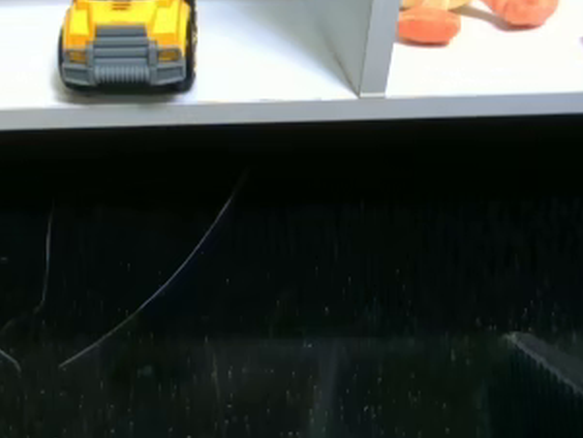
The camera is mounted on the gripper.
How much more remote from the camera is pixel [529, 43] than pixel [353, 10]? Answer: 0.051 m
Say which is more distant from the camera: pixel [6, 167] or pixel [316, 113]. Answer: pixel [6, 167]
Which is at a greater distance from the camera, pixel [163, 144] or pixel [231, 117]? Answer: pixel [163, 144]
Taking depth into account, what's the distance between pixel [316, 113] and pixel [163, 144]? Answer: 0.161 m
